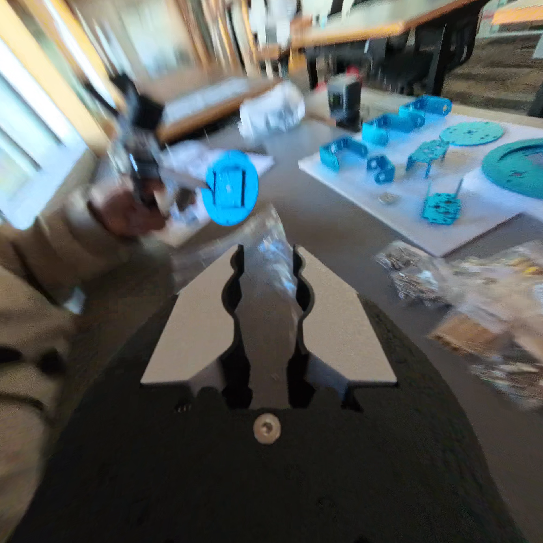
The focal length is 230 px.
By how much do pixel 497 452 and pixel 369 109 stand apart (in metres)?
0.637

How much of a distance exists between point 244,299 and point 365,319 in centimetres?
20.4

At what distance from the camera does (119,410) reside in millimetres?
56

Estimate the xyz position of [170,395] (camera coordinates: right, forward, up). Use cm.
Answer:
(-2.6, 6.0, -3.3)

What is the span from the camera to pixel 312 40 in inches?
63.04

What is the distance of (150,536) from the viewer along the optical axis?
37 mm

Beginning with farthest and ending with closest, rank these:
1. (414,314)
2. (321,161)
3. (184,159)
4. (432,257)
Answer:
(184,159)
(321,161)
(432,257)
(414,314)

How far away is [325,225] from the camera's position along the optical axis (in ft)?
1.054

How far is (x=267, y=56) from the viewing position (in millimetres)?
2364

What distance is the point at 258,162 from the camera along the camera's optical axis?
50.5 centimetres

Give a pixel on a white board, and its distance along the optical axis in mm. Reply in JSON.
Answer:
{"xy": [405, 223], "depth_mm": 282}

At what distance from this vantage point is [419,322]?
208 millimetres

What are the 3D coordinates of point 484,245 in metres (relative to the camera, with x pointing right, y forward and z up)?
(0.225, 0.240, 0.028)

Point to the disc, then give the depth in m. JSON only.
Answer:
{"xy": [231, 188], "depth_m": 0.259}

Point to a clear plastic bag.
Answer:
[274,255]

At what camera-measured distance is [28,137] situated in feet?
10.016

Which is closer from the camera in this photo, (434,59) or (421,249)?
(421,249)

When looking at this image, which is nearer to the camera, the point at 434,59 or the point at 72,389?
the point at 72,389

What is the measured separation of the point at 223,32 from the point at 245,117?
549.2cm

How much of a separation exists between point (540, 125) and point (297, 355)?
0.495 m
